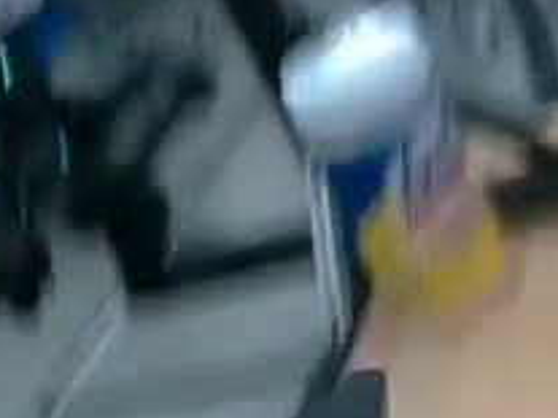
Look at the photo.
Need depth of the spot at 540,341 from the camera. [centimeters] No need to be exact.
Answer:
67 centimeters
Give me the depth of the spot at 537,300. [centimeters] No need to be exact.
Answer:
72 centimeters
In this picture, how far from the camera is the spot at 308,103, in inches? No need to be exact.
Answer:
27 inches
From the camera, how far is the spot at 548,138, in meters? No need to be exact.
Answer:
0.85 meters
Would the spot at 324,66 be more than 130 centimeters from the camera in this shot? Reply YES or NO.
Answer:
NO
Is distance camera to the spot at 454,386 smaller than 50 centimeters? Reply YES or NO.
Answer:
NO
